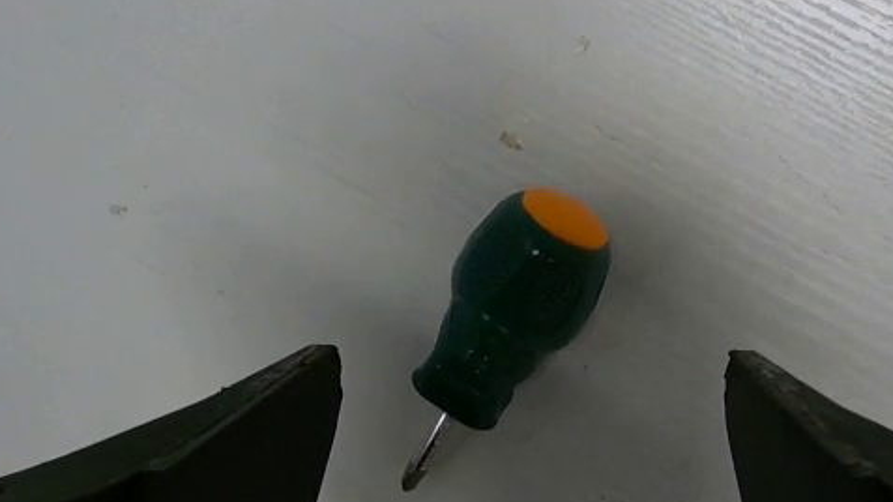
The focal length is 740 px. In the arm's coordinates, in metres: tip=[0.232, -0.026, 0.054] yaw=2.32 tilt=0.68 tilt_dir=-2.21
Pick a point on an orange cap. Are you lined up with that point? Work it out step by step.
Orange cap: at (566, 218)
Going straight down, the gripper lands at: (544, 338)
Error right in the picture ≈ 0.005 m
Error up in the picture ≈ 0.027 m
Picture right, in the arm's axes = (cos(yaw), sin(yaw)) = (cos(2.32), sin(2.32)) = (-0.681, 0.732)
Picture up, in the arm's axes = (-sin(yaw), cos(yaw)) = (-0.732, -0.681)
Move = error right × picture right + error up × picture up = 0.005 × (-0.681, 0.732) + 0.027 × (-0.732, -0.681) = (-0.023, -0.015) m
New position = tip + move = (0.232, -0.026) + (-0.023, -0.015) = (0.209, -0.041) m
Distance to move = √((-0.023)² + (-0.015)²) = 0.027 m
Lined up (within 0.02 m)? 0.027 ≥ 0.02, so no
